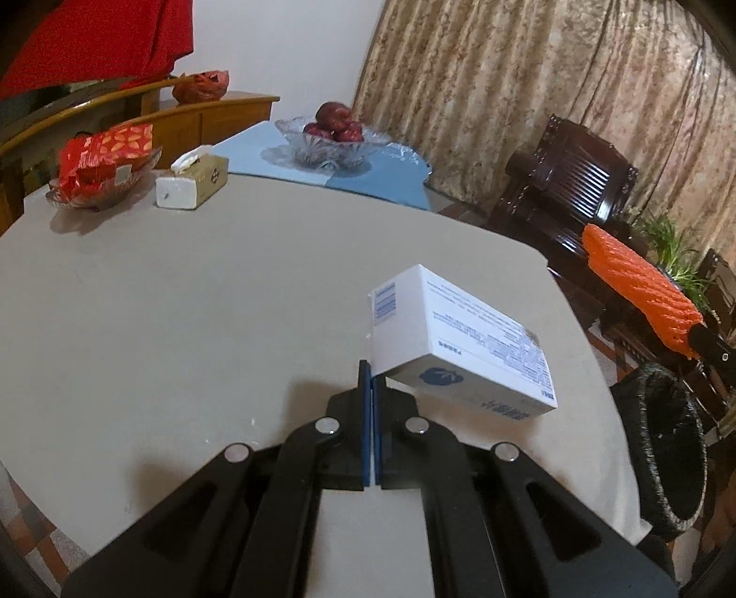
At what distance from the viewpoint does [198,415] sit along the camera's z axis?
186mm

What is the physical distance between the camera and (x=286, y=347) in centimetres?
25.6

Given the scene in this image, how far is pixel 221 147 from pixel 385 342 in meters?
0.76

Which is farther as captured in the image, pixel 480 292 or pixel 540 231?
pixel 540 231

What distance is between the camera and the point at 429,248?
440 millimetres

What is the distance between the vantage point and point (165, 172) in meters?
0.35

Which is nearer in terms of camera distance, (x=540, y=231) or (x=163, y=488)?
(x=163, y=488)

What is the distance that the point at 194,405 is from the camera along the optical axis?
0.627 ft

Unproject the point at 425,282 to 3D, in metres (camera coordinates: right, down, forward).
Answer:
(0.025, -0.007, 0.124)

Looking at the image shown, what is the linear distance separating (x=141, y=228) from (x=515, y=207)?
142.9 centimetres

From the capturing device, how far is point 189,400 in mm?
193

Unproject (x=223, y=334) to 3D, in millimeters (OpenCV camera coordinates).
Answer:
(-137, 33, 247)

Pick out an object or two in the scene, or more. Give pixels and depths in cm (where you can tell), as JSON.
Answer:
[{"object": "grey table", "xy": [180, 297], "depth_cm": 26.3}, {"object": "white printed cardboard box", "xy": [467, 343], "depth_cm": 11.4}, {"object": "tissue box", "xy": [191, 181], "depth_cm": 35.1}, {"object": "glass dish", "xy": [110, 197]}]

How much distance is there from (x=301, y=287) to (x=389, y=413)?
245 millimetres

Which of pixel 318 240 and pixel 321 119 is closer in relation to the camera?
pixel 318 240

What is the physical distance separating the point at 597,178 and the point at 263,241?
1987 mm

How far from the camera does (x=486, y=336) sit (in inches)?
4.97

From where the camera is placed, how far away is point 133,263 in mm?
276
